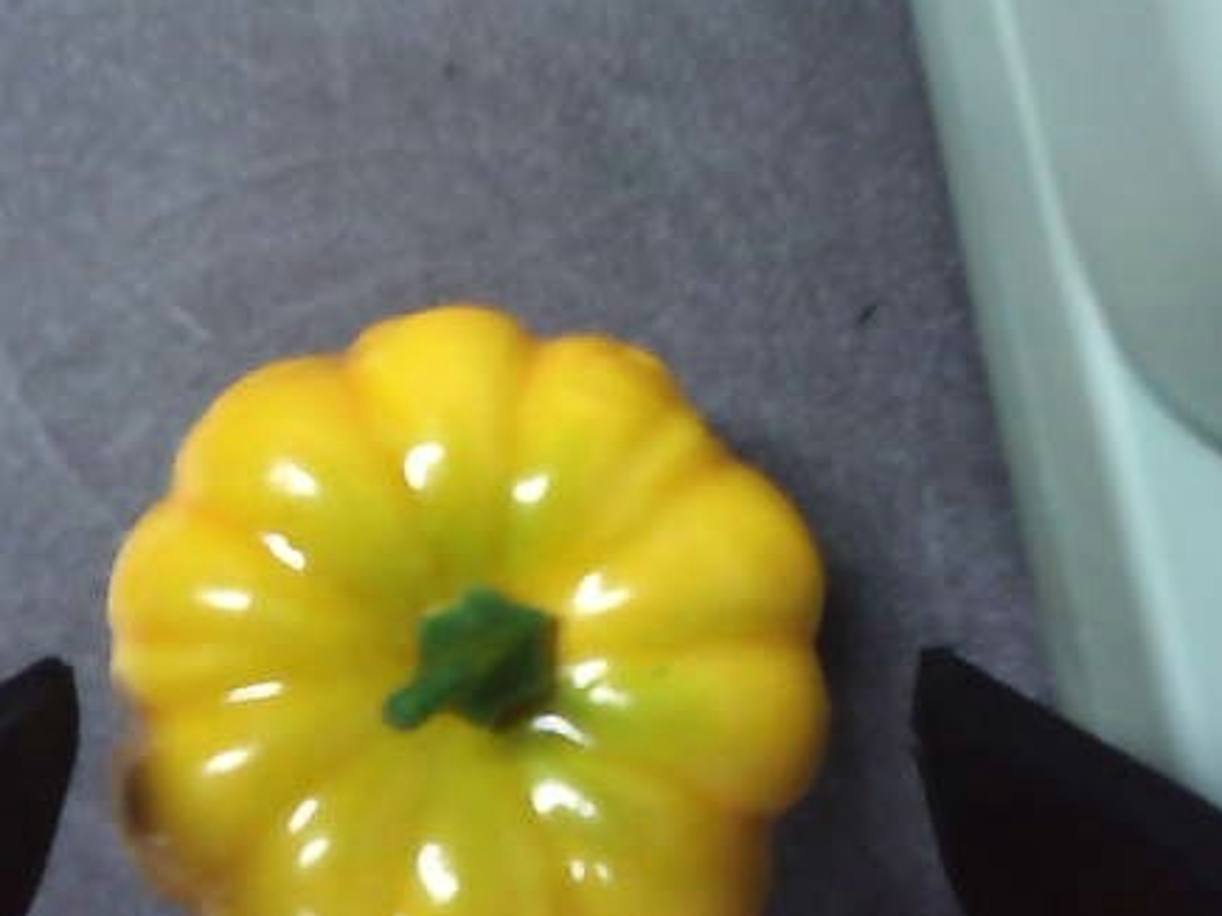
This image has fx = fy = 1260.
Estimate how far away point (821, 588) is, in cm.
13.1
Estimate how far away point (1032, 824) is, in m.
0.10
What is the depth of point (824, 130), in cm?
19.5
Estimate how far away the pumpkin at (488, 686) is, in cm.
12.5
